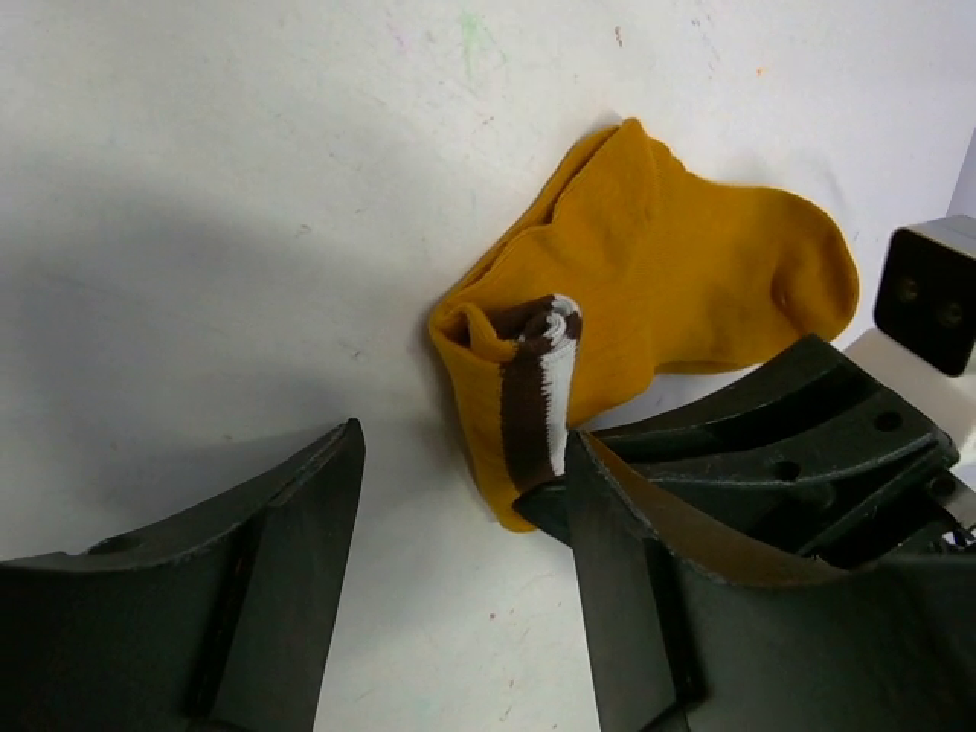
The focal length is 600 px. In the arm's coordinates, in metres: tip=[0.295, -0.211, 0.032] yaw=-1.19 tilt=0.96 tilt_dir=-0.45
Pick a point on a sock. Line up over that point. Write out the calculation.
Sock: at (642, 267)
Spot straight below the gripper: (405, 417)
Error right in the image ≈ 0.102 m
Error up in the image ≈ 0.034 m
Image right, in the arm's axes = (cos(yaw), sin(yaw)) = (cos(-1.19), sin(-1.19)) = (0.372, -0.928)
Image up, in the arm's axes = (-sin(yaw), cos(yaw)) = (0.928, 0.372)
Move = error right × image right + error up × image up = 0.102 × (0.372, -0.928) + 0.034 × (0.928, 0.372) = (0.069, -0.082) m
Target = tip + move = (0.295, -0.211) + (0.069, -0.082) = (0.364, -0.293) m
Distance to move = √(0.069² + (-0.082)²) = 0.107 m
Already lined up (within 0.02 m)? 0.107 ≥ 0.02, so no
